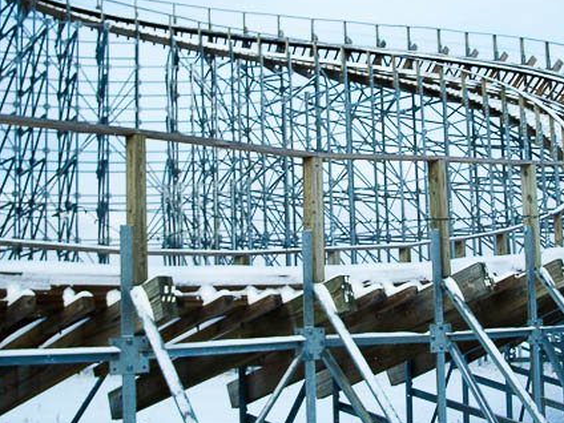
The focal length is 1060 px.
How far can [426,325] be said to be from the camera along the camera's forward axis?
868 cm

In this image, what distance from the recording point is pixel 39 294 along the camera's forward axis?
18.2ft

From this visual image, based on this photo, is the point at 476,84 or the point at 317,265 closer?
the point at 317,265

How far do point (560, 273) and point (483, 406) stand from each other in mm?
1461

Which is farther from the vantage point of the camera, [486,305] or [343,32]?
[343,32]

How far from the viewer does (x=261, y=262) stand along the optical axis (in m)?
21.1

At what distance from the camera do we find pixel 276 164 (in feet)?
68.1

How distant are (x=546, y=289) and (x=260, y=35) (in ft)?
43.5

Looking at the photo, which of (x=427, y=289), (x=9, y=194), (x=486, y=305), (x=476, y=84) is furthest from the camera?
(x=476, y=84)

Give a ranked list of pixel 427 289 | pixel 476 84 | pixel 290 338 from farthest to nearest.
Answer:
pixel 476 84 → pixel 427 289 → pixel 290 338

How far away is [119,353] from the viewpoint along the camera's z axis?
5299mm

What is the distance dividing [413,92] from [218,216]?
555cm

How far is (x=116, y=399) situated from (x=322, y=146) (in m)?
14.8

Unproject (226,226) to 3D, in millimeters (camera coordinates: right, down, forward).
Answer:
(-1133, 313, 21830)

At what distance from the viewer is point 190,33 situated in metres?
22.0

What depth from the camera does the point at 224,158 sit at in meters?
22.4

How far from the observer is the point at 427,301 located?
7453 millimetres

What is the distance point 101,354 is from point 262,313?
1.54m

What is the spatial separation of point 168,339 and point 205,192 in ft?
39.7

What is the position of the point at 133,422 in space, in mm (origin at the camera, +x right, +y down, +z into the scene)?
(-720, 1023, 5197)

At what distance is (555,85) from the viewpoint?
22788 mm

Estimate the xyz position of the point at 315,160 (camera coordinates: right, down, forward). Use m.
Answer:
(0.20, -0.31, 6.35)

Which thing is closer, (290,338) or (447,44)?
(290,338)
